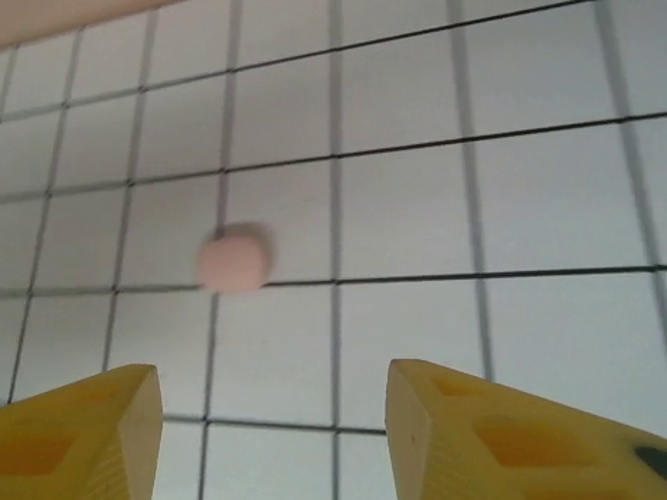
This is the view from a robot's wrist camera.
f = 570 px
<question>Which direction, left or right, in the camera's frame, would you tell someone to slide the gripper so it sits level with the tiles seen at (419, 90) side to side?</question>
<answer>right</answer>
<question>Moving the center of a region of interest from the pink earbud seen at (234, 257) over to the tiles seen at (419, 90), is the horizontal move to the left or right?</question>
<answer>right</answer>
